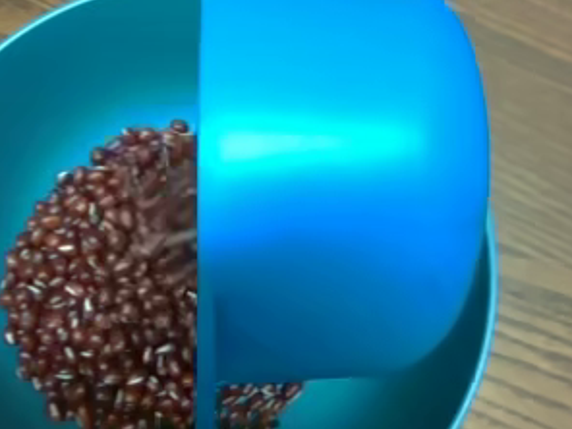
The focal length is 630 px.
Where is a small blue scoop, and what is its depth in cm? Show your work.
Location: (341, 103)
Opposite edges: (200, 171), (488, 175)
Size in the image = √((488 - 200)² + (175 - 171)²) = 288 px
Actual size ≈ 4.5 cm
Depth = focal length · actual size / size in the image = 630 · 4.5 / 288 = 9.8 cm
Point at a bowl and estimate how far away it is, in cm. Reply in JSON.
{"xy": [93, 72], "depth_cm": 20.9}
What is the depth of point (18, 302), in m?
0.21
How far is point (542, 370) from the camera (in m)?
0.26
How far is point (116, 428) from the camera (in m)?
0.21
